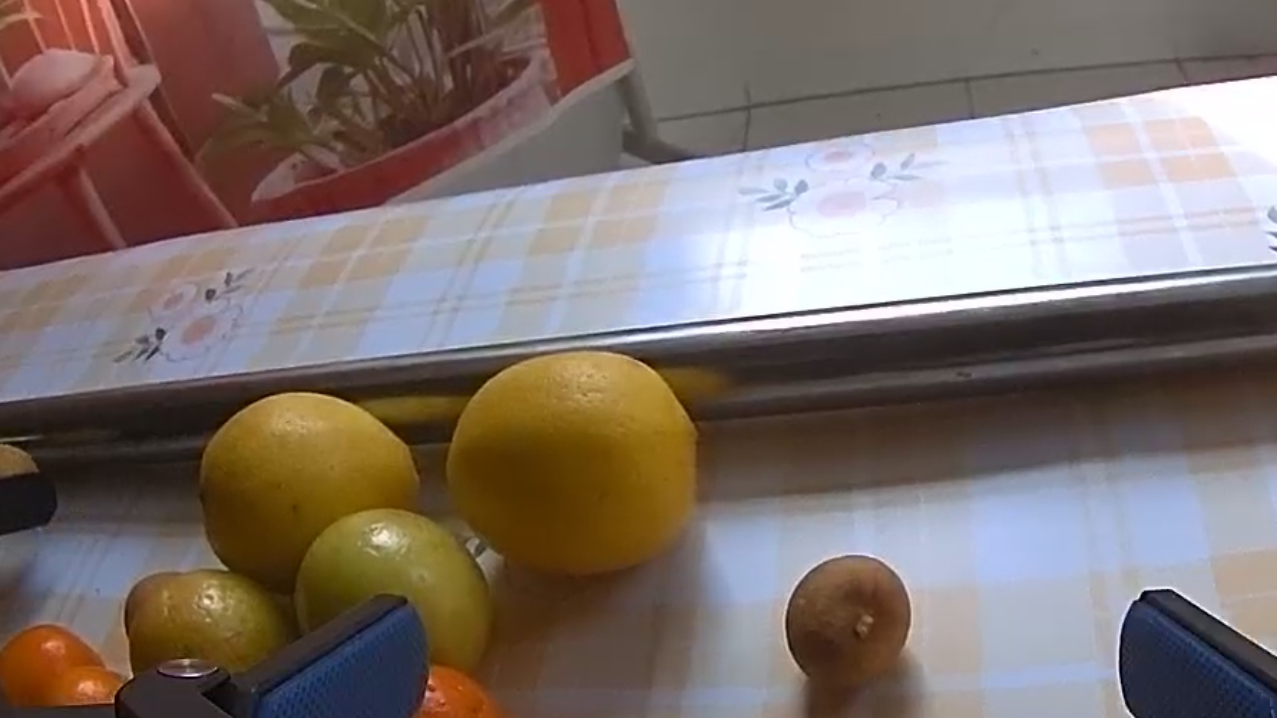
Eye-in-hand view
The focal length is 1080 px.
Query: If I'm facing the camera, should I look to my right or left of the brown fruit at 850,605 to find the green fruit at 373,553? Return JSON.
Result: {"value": "right"}
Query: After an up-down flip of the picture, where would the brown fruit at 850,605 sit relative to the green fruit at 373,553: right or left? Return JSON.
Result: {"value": "right"}
